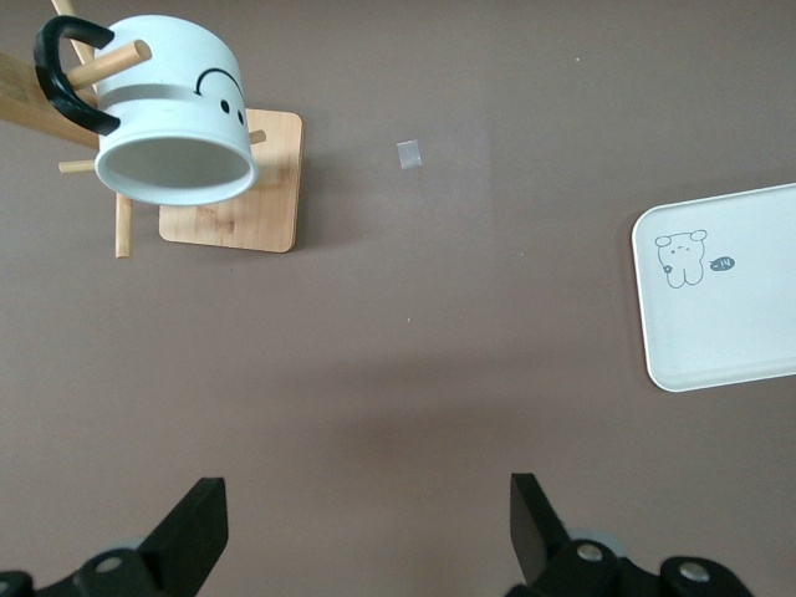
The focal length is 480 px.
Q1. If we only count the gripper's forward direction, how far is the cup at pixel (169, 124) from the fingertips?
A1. 10.3 cm

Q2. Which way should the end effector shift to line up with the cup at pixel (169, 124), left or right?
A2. left

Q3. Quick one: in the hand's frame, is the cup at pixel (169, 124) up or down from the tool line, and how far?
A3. up: 14.9 cm

